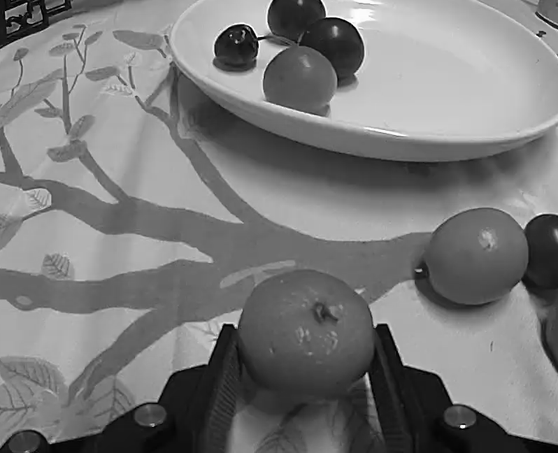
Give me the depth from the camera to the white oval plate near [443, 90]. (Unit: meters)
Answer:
0.246
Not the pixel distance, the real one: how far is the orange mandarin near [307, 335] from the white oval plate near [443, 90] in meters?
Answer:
0.206
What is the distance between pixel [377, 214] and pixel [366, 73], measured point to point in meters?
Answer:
0.115
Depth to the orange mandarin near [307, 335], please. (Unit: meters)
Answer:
0.102
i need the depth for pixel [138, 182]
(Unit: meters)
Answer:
0.198
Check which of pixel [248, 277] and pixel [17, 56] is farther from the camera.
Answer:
pixel [17, 56]
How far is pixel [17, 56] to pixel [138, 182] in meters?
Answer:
0.233
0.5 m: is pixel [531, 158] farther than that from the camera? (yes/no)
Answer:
no
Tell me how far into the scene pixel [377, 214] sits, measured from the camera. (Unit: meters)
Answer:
0.185
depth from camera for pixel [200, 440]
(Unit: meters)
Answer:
0.076
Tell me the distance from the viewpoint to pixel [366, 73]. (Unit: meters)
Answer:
0.254
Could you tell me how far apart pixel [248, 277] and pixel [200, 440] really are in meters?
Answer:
0.090
